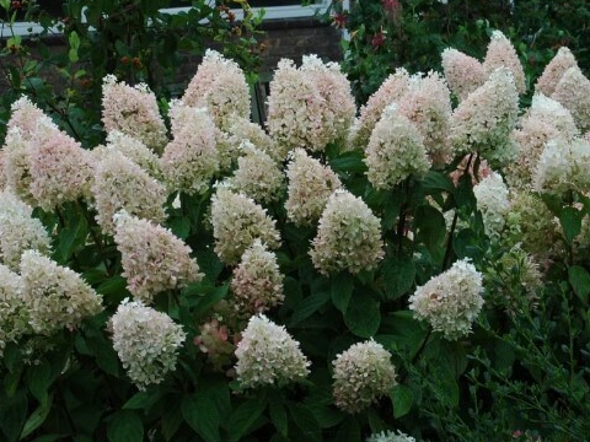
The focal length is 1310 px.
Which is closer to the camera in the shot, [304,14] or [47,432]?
[47,432]

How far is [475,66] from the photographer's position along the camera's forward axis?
13.0ft

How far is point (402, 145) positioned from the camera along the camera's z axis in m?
2.76

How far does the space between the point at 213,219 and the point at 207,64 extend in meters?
0.87

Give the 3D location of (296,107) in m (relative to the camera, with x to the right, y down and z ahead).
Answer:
(0.00, -0.27, 3.13)

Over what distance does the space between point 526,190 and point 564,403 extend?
0.72 meters

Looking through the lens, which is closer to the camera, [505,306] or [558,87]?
[505,306]

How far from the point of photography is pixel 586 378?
322 cm

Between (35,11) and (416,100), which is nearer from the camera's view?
(416,100)

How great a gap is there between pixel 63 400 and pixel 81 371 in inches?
2.8

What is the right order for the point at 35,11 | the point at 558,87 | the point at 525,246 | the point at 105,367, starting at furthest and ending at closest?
1. the point at 35,11
2. the point at 558,87
3. the point at 525,246
4. the point at 105,367

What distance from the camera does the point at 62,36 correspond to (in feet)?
34.8

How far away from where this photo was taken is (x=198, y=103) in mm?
3455

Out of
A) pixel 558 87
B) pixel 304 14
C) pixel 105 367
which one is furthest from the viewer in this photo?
pixel 304 14

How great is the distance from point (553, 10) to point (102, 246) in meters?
4.25

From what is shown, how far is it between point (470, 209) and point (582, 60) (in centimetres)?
413

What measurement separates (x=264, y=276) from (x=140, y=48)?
258 cm

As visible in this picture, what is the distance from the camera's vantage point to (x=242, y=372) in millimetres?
2589

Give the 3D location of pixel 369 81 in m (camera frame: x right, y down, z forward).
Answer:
(0.35, -0.65, 6.14)

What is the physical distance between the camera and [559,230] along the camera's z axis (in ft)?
10.3

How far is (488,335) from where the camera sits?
116 inches

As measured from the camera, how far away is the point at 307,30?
467 inches

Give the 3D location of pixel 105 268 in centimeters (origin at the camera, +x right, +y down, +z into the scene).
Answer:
(-44, 11, 305)
